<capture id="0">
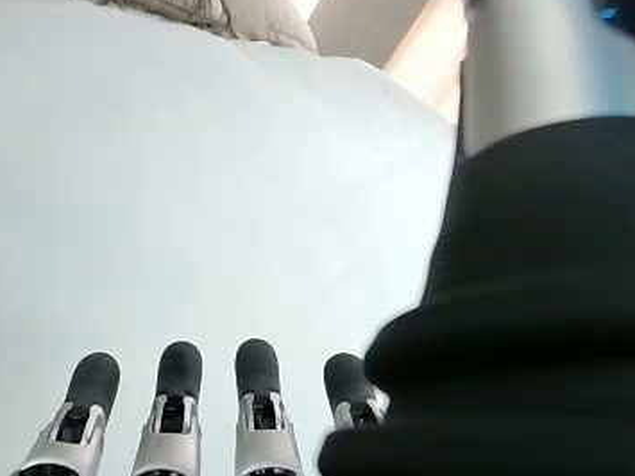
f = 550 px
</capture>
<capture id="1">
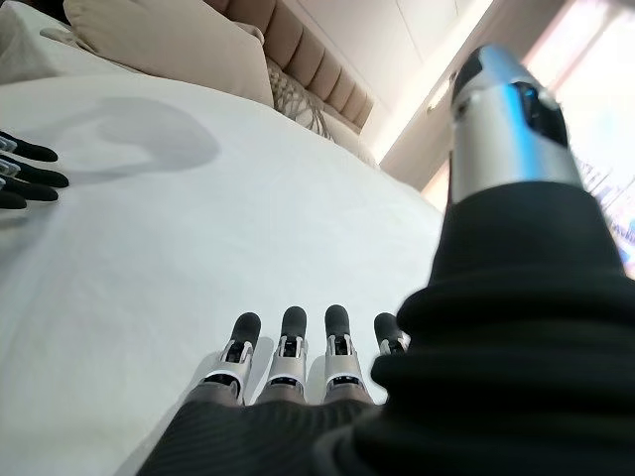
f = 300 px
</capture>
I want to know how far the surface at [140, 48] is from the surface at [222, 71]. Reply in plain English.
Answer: The distance of the surface at [140, 48] from the surface at [222, 71] is about 244 mm.
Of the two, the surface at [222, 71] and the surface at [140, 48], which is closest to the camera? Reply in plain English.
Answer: Comparing the surface at [222, 71] with the surface at [140, 48], the nearer to the camera is the surface at [140, 48].
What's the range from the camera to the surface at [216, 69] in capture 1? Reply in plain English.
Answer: The surface at [216, 69] in capture 1 is at a depth of 870 mm.
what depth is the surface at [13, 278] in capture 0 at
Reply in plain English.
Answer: The surface at [13, 278] in capture 0 is at a depth of 314 mm.
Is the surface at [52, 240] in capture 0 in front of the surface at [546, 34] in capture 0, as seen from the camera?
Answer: no
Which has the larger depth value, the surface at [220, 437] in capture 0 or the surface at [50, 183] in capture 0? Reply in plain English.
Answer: Comparing the surface at [220, 437] in capture 0 with the surface at [50, 183] in capture 0, the object at greater depth is the surface at [50, 183] in capture 0.
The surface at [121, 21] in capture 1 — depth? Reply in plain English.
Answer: The surface at [121, 21] in capture 1 has a depth from the camera of 668 mm.
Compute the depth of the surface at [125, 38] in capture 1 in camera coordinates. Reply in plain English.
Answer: The estimated depth of the surface at [125, 38] in capture 1 from the camera is 665 mm.
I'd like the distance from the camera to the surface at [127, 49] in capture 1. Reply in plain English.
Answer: Seen from the camera, the surface at [127, 49] in capture 1 lies at a depth of 666 mm.
